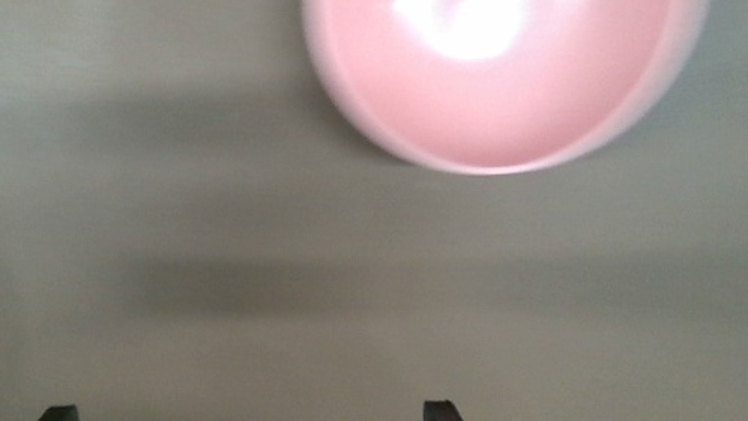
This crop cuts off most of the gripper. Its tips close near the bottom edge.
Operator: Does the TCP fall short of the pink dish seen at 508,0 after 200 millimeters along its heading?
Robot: no
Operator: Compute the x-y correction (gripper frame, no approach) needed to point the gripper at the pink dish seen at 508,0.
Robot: 4.2 inches to the right, 5.3 inches up
